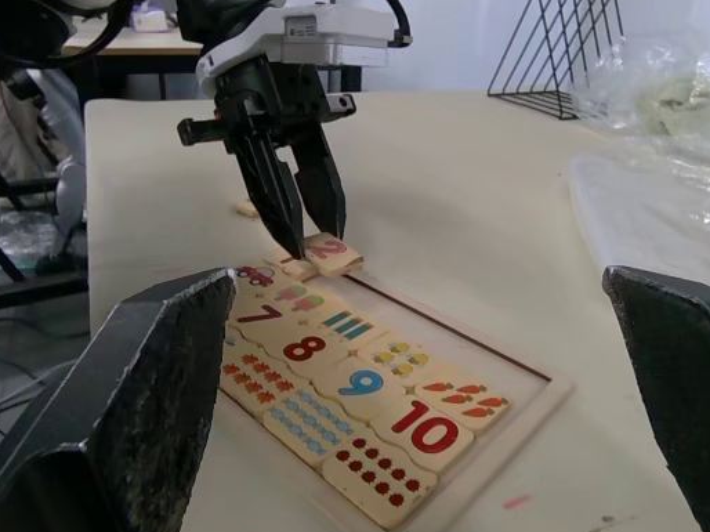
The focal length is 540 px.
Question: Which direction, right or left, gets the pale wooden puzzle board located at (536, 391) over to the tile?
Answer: left

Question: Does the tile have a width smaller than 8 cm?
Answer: yes

